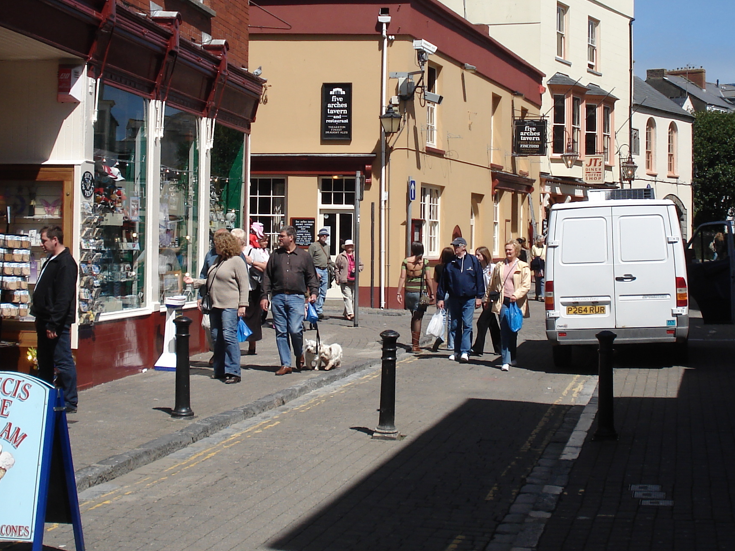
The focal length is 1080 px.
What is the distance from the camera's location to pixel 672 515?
23.5 feet

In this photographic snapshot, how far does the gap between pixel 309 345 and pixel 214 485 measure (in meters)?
5.99

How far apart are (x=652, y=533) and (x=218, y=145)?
1079 cm

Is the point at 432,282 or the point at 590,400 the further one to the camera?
the point at 432,282

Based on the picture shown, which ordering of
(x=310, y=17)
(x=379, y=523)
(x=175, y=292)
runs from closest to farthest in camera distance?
(x=379, y=523) → (x=175, y=292) → (x=310, y=17)

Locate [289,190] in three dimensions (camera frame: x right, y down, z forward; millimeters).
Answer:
(-1841, -2015, 25483)

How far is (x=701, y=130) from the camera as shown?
200 ft

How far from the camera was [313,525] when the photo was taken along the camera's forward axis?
703 centimetres

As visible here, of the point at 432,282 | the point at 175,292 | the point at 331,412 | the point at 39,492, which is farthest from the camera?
the point at 432,282

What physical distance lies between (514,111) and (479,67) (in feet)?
13.0

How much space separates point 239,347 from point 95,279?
2246mm

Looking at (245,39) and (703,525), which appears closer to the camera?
(703,525)

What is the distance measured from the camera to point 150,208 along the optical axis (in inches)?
524

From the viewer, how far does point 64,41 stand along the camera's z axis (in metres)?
11.0

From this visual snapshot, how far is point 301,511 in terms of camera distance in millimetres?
7401

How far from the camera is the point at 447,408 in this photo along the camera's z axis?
1171cm

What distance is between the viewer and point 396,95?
25.3 meters

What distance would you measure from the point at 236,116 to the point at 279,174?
358 inches

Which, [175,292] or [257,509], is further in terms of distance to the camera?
[175,292]

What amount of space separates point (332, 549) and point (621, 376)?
8539mm

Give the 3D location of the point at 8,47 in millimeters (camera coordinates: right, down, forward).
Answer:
(-3590, -2278, 10759)

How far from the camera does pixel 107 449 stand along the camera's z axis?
887cm

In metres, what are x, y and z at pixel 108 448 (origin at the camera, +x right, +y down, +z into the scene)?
(-2.10, 1.40, 8.92)
